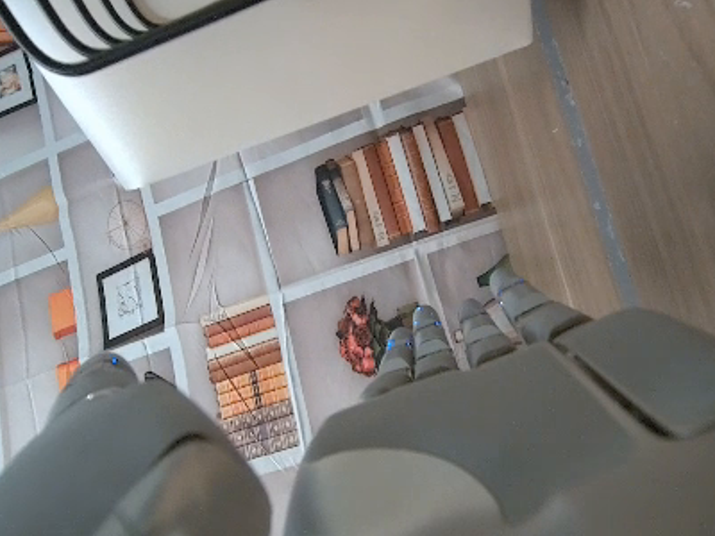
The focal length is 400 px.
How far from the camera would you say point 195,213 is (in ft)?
1.93

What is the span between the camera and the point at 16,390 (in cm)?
61.1

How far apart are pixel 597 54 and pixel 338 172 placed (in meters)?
0.38

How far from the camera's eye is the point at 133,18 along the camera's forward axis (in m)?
0.19

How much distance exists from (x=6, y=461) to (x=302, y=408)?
0.46 meters

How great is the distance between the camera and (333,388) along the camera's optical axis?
51.2 cm

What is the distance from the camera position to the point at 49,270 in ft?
2.06

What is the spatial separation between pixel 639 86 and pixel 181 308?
0.56 meters

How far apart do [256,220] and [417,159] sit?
9.25 inches

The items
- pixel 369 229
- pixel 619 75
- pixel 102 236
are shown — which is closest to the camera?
pixel 619 75

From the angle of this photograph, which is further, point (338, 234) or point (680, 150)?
point (338, 234)

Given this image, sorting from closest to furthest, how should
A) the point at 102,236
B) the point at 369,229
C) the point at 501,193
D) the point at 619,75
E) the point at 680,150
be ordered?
1. the point at 680,150
2. the point at 619,75
3. the point at 501,193
4. the point at 369,229
5. the point at 102,236

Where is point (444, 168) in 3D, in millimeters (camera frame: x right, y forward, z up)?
(114, 517, 119)

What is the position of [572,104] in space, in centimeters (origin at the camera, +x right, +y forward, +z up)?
(13.3, 24.1, 9.3)

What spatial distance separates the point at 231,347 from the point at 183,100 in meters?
0.39

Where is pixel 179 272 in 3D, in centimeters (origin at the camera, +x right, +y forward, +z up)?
(-25.3, 58.1, -0.6)

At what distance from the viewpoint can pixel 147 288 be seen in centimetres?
58.9

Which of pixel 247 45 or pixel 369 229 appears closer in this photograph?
pixel 247 45

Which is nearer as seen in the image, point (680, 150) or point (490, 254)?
point (680, 150)

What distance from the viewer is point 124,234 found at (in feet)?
2.00

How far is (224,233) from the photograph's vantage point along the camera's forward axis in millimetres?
573

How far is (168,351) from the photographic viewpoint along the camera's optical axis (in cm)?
56.8

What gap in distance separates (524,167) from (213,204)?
423mm
